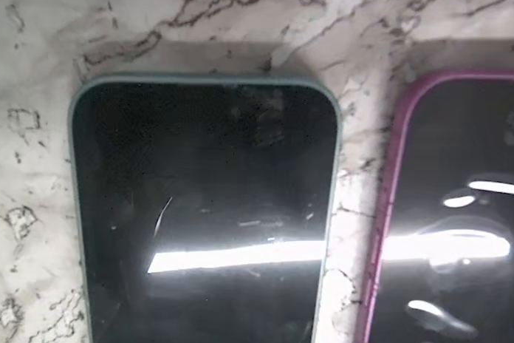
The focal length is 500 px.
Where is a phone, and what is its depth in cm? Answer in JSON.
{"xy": [204, 160], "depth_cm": 13.3}
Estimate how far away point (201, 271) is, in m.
0.15
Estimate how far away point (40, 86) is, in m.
0.13
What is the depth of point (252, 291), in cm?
15.0
